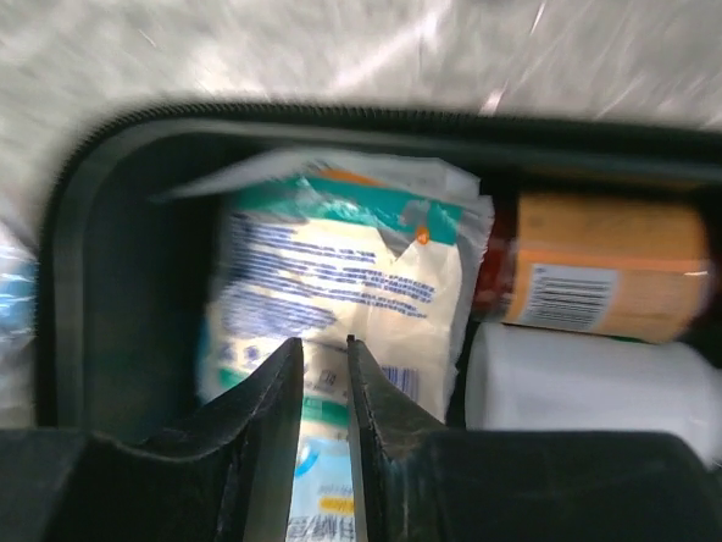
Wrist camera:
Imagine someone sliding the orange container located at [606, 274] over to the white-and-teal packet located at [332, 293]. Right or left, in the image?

Left.

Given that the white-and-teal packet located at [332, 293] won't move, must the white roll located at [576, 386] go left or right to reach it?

Left.

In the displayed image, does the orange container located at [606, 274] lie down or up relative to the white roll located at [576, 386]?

Up.

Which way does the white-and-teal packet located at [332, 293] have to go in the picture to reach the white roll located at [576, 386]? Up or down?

Down.

